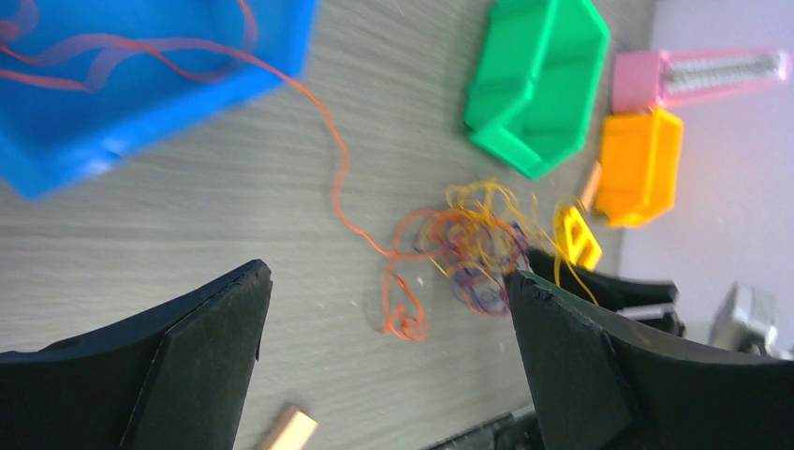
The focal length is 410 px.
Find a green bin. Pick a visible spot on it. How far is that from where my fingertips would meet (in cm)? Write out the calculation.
Where the fingertips would meet: at (388, 275), depth ≈ 14.9 cm
Green bin: at (517, 105), depth ≈ 37.1 cm
Forward = object depth - fingertip depth = 37.1 - 14.9 = 22.2 cm
Right of the fingertips ≈ 11.4 cm
Down from the fingertips ≈ -12.9 cm
Total distance = √(forward² + right² + down²) = √(22.2² + 11.4² + (-12.9)²) = 28.1 cm
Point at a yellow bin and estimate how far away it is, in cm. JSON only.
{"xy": [640, 138], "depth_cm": 59.1}
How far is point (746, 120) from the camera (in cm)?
66.6
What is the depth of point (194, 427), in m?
0.092
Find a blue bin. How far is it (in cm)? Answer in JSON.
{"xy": [62, 155], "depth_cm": 17.9}
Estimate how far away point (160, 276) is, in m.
0.259
